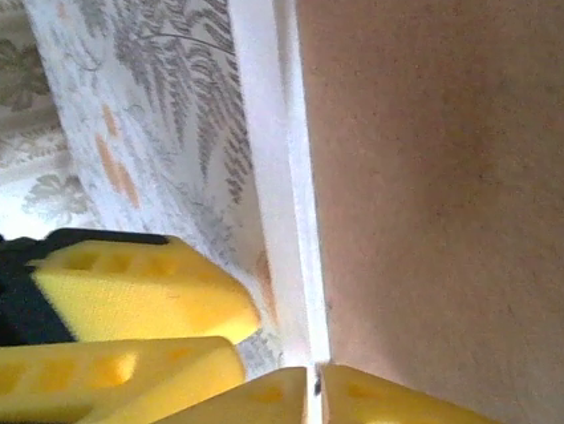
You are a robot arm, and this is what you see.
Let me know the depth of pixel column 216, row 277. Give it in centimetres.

About 15.0 cm from the camera.

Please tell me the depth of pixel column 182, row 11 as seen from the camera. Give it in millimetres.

It's roughly 145 mm from the lens.

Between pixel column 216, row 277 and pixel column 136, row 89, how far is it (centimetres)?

10.3 cm

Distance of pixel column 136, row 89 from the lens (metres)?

About 0.215 m from the camera.

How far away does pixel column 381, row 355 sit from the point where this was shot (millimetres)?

Somewhere near 112 mm.

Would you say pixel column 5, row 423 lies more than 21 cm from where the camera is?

No

